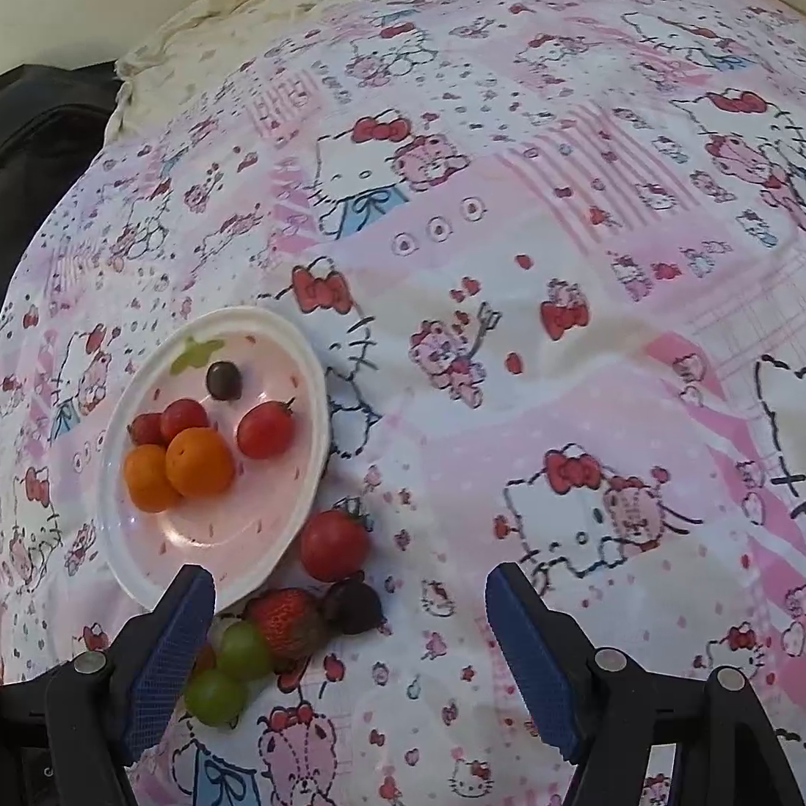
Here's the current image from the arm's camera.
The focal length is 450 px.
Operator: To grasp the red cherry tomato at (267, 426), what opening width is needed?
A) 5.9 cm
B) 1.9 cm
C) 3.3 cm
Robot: C) 3.3 cm
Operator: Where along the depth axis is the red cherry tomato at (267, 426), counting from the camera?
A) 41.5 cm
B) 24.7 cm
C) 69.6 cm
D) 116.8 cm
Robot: B) 24.7 cm
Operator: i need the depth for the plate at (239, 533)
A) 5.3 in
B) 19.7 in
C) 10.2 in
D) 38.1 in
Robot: C) 10.2 in
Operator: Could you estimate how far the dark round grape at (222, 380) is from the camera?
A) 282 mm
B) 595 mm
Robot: A) 282 mm
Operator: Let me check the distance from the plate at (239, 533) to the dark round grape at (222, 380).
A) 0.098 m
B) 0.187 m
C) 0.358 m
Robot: A) 0.098 m
